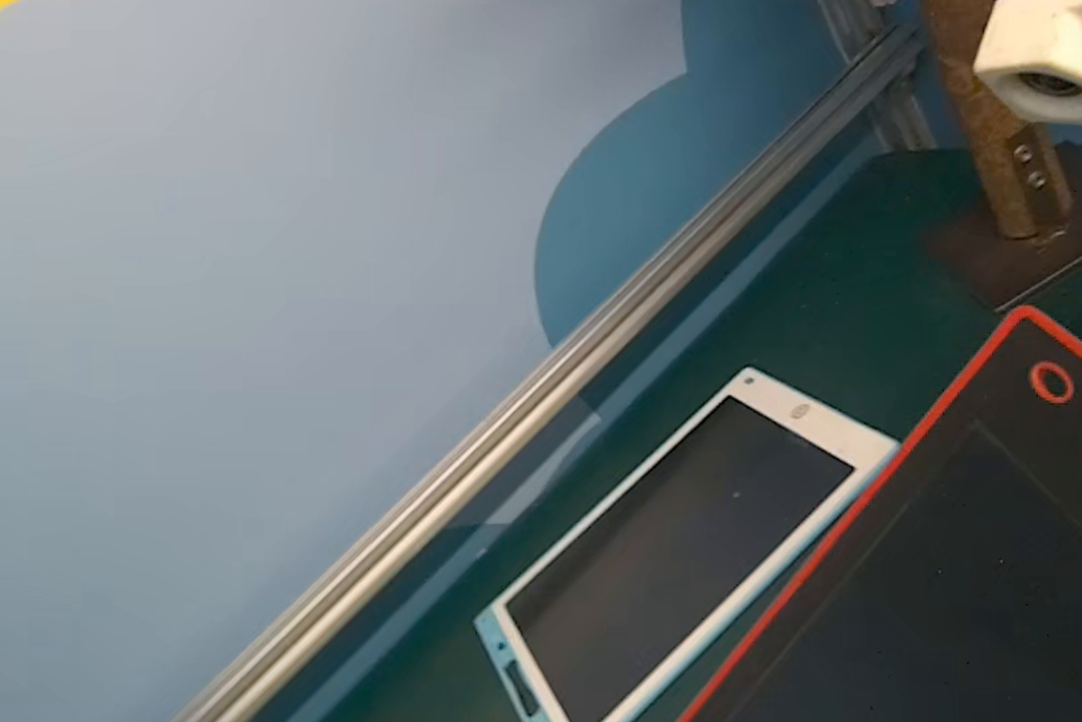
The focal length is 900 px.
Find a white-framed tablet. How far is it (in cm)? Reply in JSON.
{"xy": [702, 527], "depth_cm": 58.3}
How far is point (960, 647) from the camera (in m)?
0.207
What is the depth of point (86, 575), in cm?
59.3
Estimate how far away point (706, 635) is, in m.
0.517
